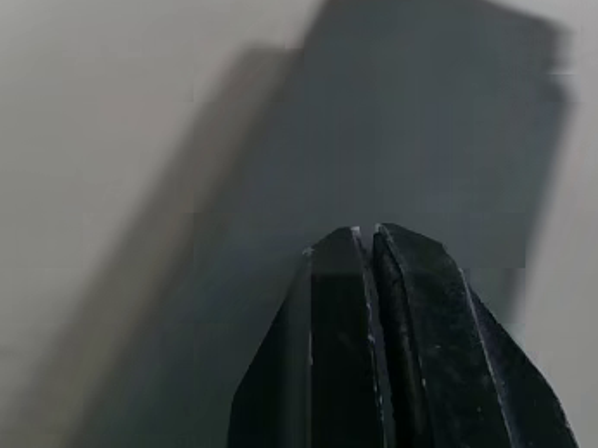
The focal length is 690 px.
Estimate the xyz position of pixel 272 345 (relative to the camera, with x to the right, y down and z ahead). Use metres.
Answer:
(-0.003, 0.012, 0.070)

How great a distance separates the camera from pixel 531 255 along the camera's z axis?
140mm

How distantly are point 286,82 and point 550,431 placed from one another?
11.3cm

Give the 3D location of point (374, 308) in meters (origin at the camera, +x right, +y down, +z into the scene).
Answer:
(0.008, 0.009, 0.073)

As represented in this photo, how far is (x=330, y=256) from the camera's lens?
0.080 meters

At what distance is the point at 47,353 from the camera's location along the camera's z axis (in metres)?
0.127

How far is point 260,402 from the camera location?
6.4 centimetres

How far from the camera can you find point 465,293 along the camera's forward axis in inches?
2.90

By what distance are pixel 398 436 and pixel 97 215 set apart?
0.097 m

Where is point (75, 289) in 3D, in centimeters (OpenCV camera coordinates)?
(-4.3, 1.3, 13.3)

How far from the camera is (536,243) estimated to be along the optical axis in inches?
5.57

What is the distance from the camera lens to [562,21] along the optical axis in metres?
0.181

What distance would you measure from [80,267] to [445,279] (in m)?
0.085

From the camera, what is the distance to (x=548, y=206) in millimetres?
146

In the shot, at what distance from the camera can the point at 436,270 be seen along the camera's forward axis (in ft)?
0.249
